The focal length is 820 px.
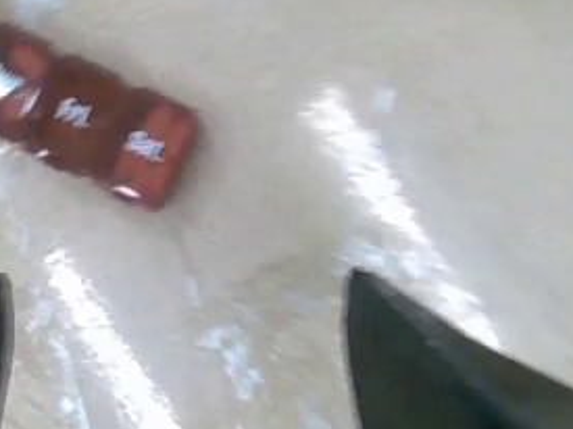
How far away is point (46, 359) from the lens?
308 mm

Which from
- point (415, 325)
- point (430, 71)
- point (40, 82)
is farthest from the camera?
point (430, 71)

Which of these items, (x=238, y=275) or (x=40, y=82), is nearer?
(x=40, y=82)

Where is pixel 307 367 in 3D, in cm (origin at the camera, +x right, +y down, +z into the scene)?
(0.7, 5.6, 30.6)

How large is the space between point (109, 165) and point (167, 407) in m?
0.094

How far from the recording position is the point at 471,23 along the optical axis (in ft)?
0.996

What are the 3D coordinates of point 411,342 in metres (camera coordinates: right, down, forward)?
(0.016, 0.017, 0.114)

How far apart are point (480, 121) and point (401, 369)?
20.2 centimetres

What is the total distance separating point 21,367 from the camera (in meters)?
0.308

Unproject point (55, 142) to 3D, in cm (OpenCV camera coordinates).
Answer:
(-8.2, -2.5, 28.3)

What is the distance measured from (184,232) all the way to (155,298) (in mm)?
27

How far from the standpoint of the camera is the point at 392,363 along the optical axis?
0.399 feet

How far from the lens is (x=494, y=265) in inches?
11.98

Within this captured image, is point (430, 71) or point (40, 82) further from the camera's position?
point (430, 71)

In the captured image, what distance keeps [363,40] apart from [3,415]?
197mm

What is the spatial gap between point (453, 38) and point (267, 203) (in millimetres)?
89

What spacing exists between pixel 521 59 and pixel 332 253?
3.81 inches

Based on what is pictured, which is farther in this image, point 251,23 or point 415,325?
point 251,23

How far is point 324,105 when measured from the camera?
1.000ft

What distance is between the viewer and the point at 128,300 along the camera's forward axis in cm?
30.7

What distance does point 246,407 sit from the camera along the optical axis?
306mm

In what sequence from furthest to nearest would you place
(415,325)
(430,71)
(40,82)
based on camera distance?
(430,71), (40,82), (415,325)

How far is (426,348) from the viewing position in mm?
111
